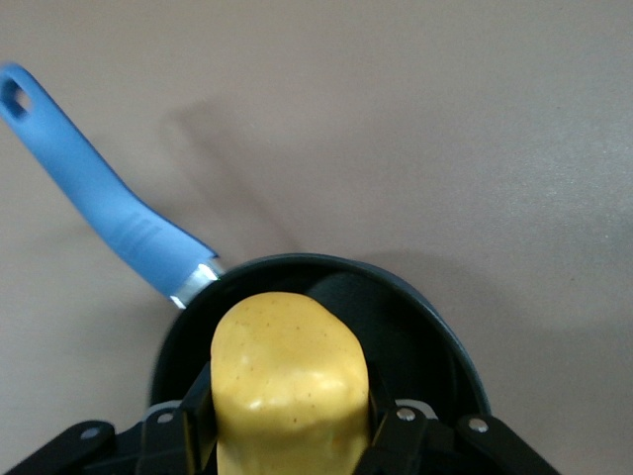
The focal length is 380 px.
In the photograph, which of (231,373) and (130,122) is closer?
(231,373)

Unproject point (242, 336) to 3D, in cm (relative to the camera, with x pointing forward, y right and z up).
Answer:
(13.1, -2.6, -3.4)

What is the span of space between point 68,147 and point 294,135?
0.442ft

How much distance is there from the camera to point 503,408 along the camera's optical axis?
230 mm

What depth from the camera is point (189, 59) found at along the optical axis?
11.34 inches

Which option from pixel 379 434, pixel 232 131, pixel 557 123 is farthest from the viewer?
pixel 232 131

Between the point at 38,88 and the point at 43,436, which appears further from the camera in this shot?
the point at 43,436

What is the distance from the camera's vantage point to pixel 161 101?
11.55 inches

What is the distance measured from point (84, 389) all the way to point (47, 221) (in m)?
0.143

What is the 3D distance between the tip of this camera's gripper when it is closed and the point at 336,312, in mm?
75

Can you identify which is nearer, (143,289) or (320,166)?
(320,166)

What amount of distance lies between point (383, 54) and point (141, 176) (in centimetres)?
20.0

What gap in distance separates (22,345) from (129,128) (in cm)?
20.9

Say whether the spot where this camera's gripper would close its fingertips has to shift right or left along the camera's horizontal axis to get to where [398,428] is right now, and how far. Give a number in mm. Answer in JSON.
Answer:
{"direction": "right", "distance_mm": 33}

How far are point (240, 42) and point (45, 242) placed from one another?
232 mm

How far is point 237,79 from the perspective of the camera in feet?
0.910

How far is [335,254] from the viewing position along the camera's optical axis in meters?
0.257

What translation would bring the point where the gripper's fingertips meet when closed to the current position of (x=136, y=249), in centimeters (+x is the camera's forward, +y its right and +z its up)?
(2.7, -8.0, 5.4)

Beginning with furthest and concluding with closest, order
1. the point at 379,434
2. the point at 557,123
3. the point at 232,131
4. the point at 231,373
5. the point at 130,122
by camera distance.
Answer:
the point at 130,122, the point at 232,131, the point at 557,123, the point at 231,373, the point at 379,434

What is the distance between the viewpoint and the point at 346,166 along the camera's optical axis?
25.6 cm

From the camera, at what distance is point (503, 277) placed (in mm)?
231

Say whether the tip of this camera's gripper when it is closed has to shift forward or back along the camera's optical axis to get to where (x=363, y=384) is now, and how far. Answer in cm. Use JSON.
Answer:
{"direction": "back", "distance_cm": 3.6}

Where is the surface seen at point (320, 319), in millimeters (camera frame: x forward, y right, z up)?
(140, 1, -29)

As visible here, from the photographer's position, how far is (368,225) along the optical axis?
0.252 meters

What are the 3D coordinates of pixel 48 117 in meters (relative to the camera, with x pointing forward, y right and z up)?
(0.192, -0.137, 0.062)

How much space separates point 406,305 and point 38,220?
1.027 feet

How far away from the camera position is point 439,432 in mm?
110
